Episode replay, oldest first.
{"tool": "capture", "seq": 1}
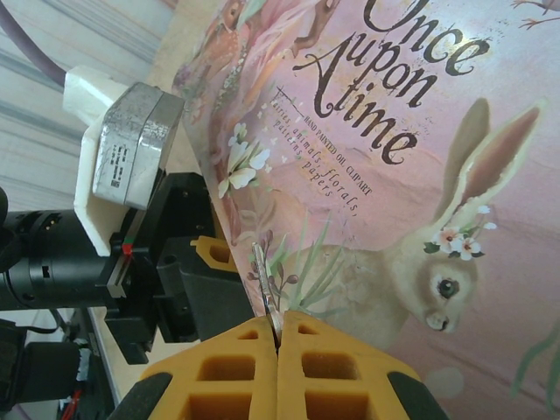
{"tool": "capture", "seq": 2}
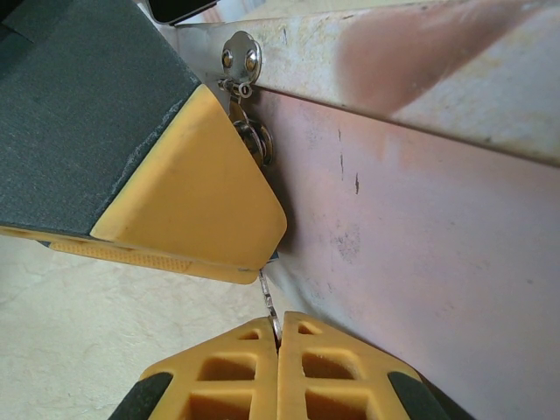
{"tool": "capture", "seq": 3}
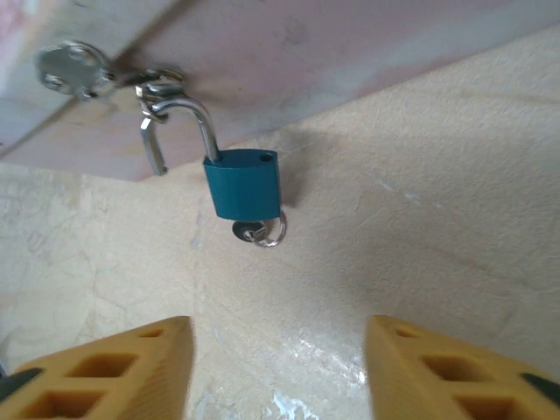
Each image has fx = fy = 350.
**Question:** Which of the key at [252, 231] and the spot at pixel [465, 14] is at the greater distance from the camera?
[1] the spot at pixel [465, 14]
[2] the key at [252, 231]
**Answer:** 2

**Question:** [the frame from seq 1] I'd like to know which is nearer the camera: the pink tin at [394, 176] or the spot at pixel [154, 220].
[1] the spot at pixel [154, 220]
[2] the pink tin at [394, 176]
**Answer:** 2

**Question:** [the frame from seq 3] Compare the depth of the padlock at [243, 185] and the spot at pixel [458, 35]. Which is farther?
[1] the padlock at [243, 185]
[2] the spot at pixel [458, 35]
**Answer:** 1

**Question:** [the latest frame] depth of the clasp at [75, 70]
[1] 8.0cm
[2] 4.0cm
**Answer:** 1

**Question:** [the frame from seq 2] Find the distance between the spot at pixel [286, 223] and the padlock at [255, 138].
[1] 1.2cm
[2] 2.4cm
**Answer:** 2

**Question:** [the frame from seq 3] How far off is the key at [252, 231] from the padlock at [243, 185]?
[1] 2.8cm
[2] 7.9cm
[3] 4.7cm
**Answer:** 1

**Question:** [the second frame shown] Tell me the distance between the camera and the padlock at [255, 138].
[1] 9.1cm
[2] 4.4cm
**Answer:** 1

